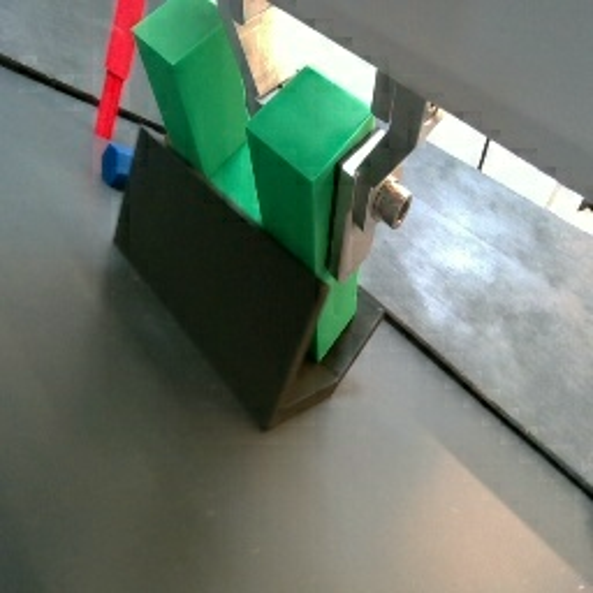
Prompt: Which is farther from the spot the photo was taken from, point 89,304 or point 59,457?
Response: point 89,304

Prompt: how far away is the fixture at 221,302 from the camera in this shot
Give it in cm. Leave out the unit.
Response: 15.1

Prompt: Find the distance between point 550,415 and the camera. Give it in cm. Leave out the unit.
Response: 29.1

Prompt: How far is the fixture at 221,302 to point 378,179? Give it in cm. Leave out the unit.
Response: 7.5

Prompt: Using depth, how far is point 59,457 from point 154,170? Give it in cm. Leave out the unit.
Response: 11.2

